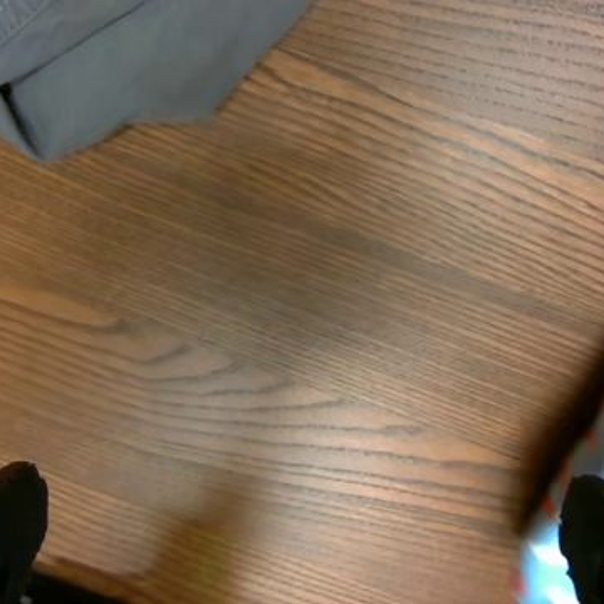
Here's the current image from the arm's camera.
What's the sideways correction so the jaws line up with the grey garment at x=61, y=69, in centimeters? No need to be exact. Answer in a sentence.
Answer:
The left/right gap between the gripper fingers and the grey garment at x=61, y=69 measures 9 centimeters left.
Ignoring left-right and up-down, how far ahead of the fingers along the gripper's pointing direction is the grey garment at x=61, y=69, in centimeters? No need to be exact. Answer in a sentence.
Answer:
The gripper's remaining advance to be level with the grey garment at x=61, y=69 is 15 centimeters.
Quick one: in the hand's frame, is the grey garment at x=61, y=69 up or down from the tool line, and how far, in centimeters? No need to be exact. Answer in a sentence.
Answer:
On the wrist cam picture, the grey garment at x=61, y=69 is away from where the fingers aim, vertically, by 6 centimeters up.
